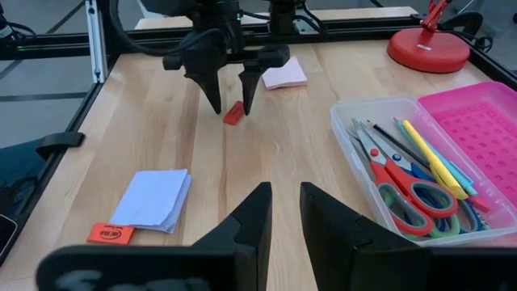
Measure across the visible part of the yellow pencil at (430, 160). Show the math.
Real span ≈ 12.5 cm
Endpoints: (403, 125), (461, 199)
Span in the image = √((461 − 403)² + (199 − 125)²) = 94 px
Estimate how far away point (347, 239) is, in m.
0.062
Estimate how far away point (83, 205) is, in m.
0.310
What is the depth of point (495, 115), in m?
0.384
